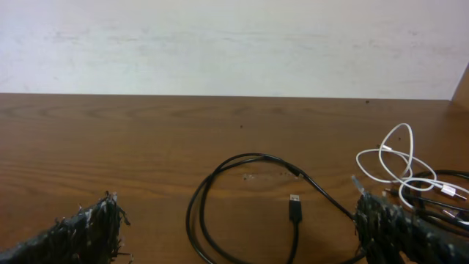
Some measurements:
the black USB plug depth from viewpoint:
30.8 cm.
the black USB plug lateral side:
Right.
